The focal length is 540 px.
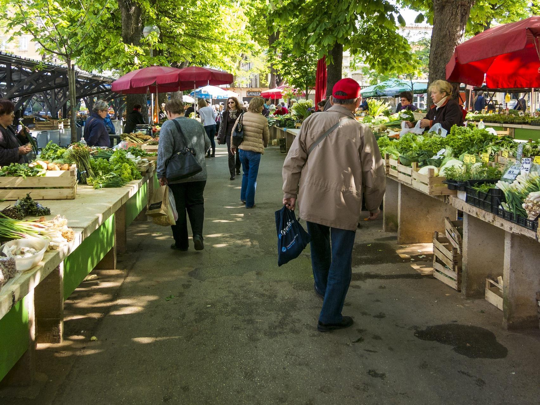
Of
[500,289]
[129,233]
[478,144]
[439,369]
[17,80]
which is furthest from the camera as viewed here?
[17,80]

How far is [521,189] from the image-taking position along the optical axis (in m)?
3.93

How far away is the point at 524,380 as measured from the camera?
3.37 metres

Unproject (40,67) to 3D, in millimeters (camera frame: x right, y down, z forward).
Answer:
(-6588, -3882, 15406)

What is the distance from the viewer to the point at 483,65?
27.3 feet

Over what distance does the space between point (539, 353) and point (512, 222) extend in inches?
36.4

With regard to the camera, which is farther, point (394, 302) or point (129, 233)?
point (129, 233)

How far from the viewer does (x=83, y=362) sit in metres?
3.67

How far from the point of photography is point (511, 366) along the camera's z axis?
354 centimetres

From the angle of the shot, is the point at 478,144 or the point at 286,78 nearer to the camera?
the point at 478,144

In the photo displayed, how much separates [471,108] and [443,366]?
2448 cm

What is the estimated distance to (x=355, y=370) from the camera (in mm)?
3518

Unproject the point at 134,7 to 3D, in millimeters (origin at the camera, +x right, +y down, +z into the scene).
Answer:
(-3969, -5728, 15789)

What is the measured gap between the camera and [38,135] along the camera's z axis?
1564 centimetres

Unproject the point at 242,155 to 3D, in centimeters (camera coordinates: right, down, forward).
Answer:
(-46, -79, 898)

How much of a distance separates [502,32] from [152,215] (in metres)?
4.57

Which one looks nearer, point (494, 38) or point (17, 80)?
point (494, 38)

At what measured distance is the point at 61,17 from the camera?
42.7 ft

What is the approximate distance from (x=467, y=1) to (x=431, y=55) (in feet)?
3.10

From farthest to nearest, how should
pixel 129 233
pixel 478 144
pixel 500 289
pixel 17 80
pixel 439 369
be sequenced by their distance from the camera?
pixel 17 80
pixel 129 233
pixel 478 144
pixel 500 289
pixel 439 369

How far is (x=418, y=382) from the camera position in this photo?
3.35 meters

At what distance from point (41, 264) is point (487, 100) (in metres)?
30.9

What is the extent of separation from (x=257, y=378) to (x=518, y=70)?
753 cm
